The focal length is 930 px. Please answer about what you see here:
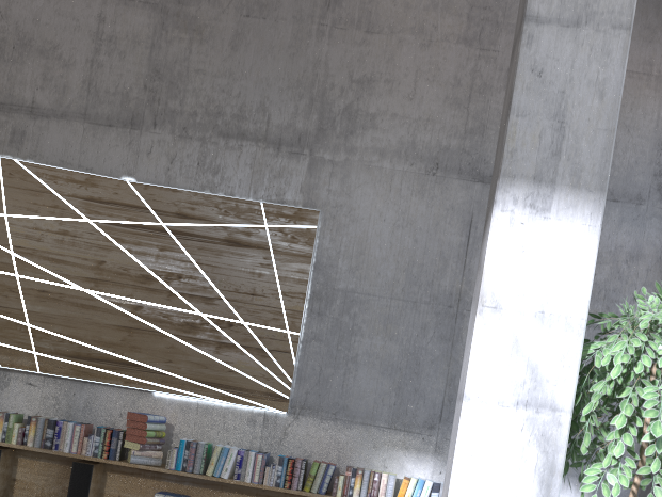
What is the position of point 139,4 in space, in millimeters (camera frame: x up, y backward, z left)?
(1803, -7417, 1433)

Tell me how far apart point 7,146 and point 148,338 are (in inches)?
71.9

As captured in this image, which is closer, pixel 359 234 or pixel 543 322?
pixel 543 322

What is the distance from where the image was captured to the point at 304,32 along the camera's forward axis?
728 centimetres

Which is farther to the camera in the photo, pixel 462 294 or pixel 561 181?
pixel 462 294

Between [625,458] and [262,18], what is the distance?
4946mm

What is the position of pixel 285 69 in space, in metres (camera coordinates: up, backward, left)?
(1.31, -7.24, 0.34)

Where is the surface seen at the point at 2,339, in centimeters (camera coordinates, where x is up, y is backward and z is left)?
(-68, -696, 241)

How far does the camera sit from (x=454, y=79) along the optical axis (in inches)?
280

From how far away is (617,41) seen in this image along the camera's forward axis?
358 centimetres

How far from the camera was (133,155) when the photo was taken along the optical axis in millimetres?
7239

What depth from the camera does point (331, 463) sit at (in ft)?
21.7

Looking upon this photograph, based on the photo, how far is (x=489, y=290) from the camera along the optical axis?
3.47 meters

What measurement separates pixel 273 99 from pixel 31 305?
7.69 ft

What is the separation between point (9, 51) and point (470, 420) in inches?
213

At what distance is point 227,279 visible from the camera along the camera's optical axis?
701 centimetres

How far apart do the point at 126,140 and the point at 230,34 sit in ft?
3.64

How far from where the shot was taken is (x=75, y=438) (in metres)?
6.65

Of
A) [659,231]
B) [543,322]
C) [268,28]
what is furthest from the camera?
[268,28]

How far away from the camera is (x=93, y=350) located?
22.7 ft

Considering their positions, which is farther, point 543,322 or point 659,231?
point 659,231

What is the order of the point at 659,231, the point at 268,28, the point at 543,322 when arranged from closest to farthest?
the point at 543,322, the point at 659,231, the point at 268,28

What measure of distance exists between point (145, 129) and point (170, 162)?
0.31 m
